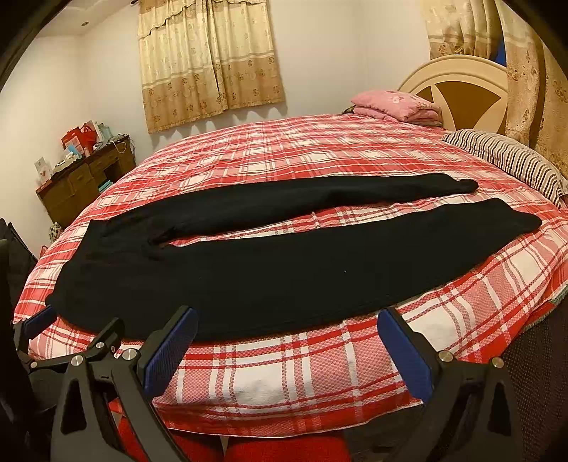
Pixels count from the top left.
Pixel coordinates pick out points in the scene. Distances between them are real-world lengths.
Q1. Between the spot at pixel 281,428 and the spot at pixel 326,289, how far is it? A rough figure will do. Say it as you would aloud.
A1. Fourteen centimetres

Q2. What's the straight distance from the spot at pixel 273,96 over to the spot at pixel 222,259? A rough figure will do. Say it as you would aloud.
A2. Two hundred seventeen centimetres

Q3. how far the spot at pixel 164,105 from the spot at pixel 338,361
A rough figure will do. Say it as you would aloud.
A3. Two hundred fifty-three centimetres

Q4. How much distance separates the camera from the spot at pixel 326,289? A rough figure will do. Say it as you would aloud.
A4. Twenty-one centimetres

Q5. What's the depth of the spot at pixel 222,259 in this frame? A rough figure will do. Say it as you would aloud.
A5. Twenty-six centimetres

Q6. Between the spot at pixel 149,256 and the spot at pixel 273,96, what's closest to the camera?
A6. The spot at pixel 149,256

